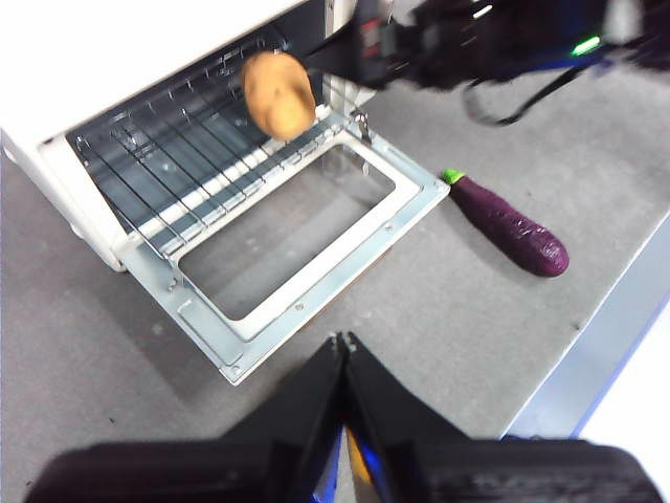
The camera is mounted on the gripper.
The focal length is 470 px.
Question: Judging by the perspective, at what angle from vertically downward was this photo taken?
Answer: about 30 degrees

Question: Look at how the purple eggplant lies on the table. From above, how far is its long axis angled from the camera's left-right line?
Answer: about 49 degrees

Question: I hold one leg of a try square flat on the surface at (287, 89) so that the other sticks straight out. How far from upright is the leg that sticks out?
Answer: about 41 degrees

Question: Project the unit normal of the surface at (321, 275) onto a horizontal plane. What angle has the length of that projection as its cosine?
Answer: about 84 degrees

